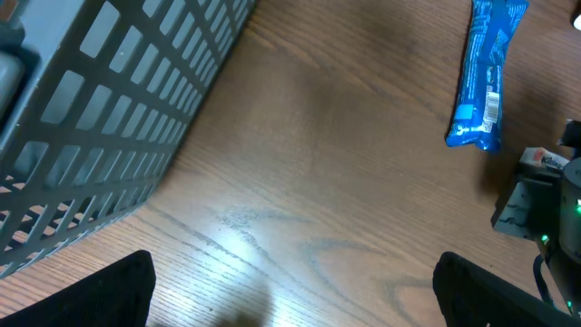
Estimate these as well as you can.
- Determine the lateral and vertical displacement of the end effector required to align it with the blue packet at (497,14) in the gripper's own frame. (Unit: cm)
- right 24.9 centimeters; up 8.0 centimeters
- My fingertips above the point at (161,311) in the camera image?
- yes
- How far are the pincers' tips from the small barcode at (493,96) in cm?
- around 36.3 centimeters
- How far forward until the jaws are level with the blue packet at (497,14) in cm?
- around 33.0 centimeters
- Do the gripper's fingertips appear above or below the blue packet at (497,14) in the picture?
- below
